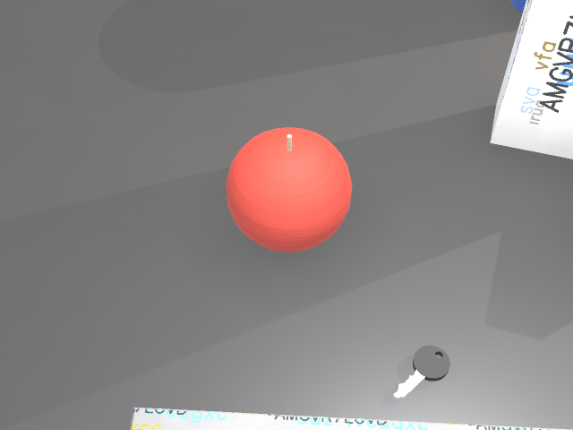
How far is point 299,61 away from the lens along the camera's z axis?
0.546m

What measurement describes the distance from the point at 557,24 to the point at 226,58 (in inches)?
8.87

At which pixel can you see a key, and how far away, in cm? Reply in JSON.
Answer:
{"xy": [425, 369], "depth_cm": 39.6}

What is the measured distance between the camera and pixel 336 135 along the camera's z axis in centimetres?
50.2

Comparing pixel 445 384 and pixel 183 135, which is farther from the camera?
pixel 183 135

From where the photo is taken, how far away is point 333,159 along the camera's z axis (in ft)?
1.356

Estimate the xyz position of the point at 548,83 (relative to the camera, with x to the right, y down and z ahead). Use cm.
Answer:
(14.9, -7.5, 45.1)

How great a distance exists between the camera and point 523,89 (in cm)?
45.8

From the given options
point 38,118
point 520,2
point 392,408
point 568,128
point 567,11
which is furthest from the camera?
point 520,2

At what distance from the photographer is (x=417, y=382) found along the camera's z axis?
392 mm

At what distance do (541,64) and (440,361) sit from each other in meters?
0.176

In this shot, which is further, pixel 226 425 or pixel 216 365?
pixel 216 365

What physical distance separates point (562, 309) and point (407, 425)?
0.507 ft

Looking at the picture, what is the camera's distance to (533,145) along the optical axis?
0.489 metres

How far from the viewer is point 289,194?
1.308 ft

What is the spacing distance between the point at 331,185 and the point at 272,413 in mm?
117

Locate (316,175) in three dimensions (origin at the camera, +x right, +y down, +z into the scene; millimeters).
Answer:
(15, -20, 403)

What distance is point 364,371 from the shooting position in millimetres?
399
